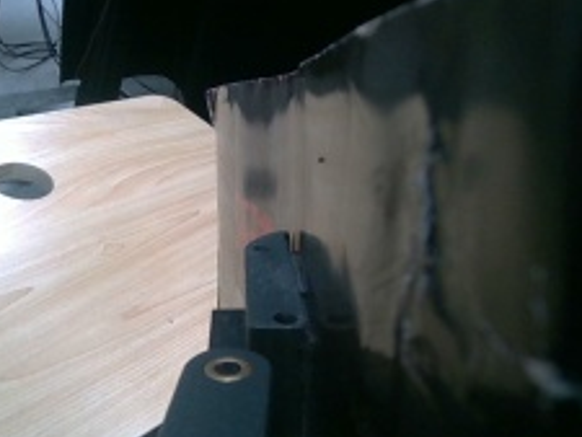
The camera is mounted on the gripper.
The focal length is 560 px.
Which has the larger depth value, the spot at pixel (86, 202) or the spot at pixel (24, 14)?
the spot at pixel (24, 14)

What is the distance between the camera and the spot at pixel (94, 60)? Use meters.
about 1.52 m

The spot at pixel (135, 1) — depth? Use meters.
about 1.48 m

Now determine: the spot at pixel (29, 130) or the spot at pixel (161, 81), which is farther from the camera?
the spot at pixel (161, 81)

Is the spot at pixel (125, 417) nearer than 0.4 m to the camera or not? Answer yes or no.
yes

